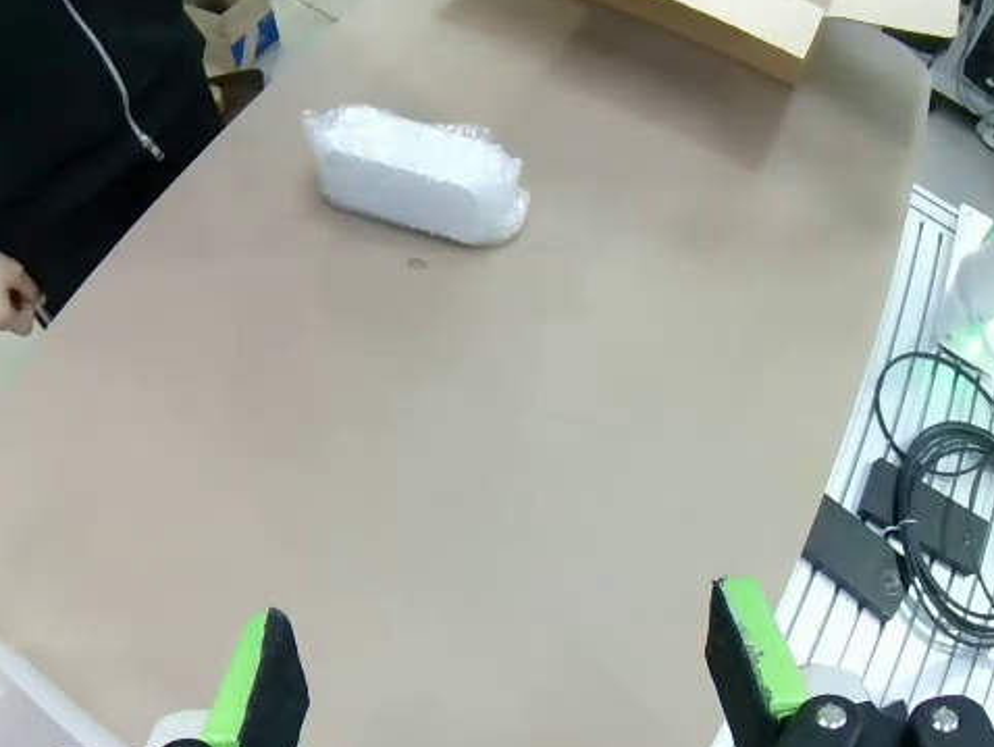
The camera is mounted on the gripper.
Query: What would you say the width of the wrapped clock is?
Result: 8.5 cm.
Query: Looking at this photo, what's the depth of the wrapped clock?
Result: 52.8 cm.
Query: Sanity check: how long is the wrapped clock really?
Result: 17.2 cm.
